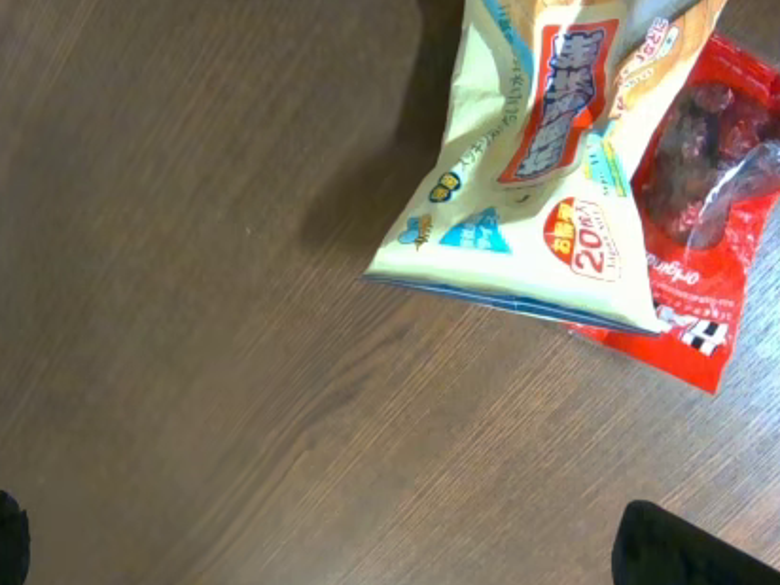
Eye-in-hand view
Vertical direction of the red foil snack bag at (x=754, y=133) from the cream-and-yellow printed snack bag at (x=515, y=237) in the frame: up
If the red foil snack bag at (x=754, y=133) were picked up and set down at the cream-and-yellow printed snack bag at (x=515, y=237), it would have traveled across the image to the left.
